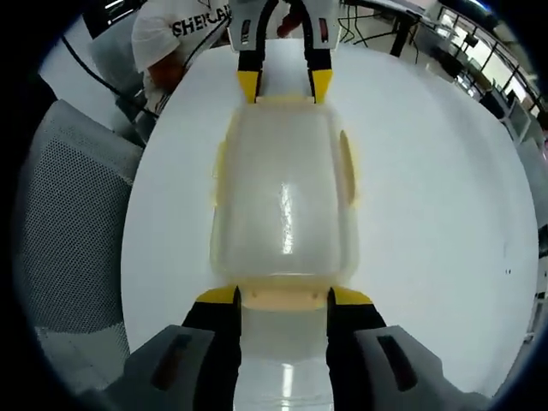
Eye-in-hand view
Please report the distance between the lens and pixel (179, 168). Relative to the camera, pixel (179, 168) sits at a depth of 6.5 in.
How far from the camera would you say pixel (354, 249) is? From the viewpoint of this photo, pixel (354, 249) is 5.2 in away.
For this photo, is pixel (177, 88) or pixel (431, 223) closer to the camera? Of pixel (177, 88) and pixel (431, 223), nearest the camera position is pixel (431, 223).
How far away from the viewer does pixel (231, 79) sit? Pixel (231, 79) appears at a camera distance of 8.3 in.
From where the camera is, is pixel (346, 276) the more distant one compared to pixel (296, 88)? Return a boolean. False
